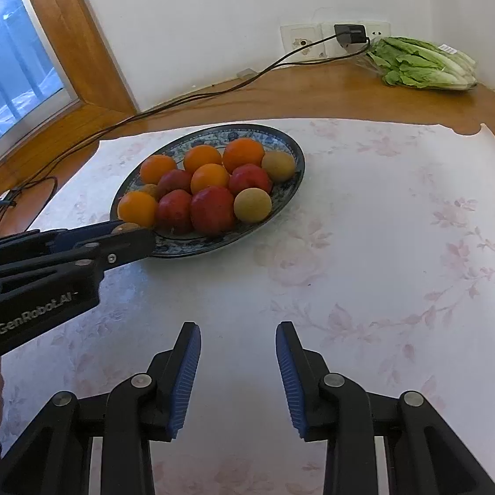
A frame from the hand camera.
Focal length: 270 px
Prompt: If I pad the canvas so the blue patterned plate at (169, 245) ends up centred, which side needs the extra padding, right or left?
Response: left

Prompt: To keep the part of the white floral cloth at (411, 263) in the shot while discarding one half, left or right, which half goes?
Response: left

